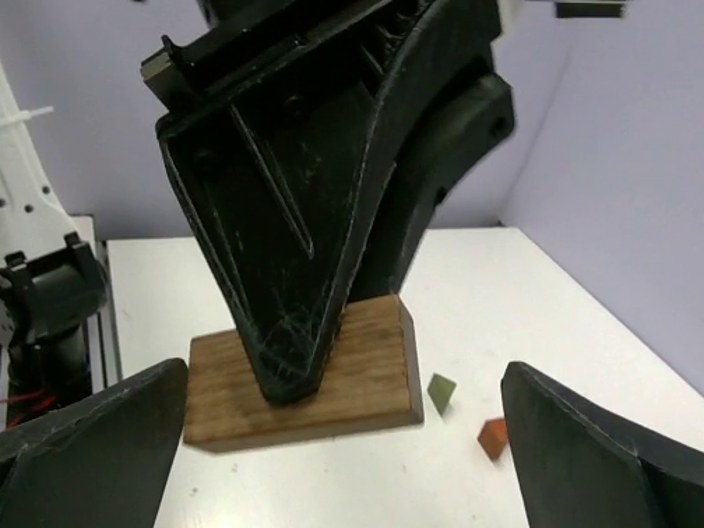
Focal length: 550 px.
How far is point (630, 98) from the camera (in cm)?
79.7
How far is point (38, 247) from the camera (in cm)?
42.6
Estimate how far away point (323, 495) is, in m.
0.491
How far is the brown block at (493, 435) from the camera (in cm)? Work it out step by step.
Actual size ≈ 4.1 cm
Opposite edges: (493, 419), (493, 460)
Apparent size = 460 - 419 = 41 px
Distance from the camera = focal length · actual size / apparent size = 550 · 4.1 / 41 = 55.0 cm
